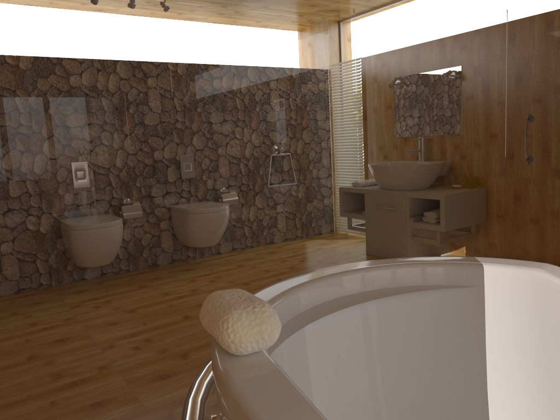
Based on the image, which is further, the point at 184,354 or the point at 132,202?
the point at 132,202

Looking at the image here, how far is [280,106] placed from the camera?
470 centimetres

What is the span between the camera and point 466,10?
381 cm

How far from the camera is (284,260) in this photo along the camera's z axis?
4.15 meters

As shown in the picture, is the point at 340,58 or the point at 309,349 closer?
the point at 309,349

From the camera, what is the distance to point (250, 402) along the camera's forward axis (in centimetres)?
63

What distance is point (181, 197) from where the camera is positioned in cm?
422

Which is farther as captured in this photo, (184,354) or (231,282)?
(231,282)

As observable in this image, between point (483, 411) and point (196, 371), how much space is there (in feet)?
4.47

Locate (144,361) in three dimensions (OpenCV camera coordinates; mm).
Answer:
(-651, 727, 2324)

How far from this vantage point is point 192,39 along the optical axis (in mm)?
4144

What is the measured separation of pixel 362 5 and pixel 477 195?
2083 millimetres

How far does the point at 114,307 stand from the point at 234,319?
105 inches

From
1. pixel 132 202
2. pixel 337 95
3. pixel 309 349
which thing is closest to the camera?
pixel 309 349

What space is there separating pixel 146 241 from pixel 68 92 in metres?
1.31

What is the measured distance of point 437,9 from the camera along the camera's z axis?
4033 mm

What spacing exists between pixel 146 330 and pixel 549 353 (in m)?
2.16

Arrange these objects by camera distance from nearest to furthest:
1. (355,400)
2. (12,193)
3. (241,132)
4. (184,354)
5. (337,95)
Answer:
(355,400) < (184,354) < (12,193) < (241,132) < (337,95)

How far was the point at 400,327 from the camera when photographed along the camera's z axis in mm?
1199

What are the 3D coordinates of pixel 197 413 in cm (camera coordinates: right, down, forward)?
(-14, 34, 80)

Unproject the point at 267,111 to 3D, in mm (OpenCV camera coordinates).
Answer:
(-117, -942, 4627)

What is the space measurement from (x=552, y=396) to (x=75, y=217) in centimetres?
344

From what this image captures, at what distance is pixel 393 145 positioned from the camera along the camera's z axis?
14.5ft
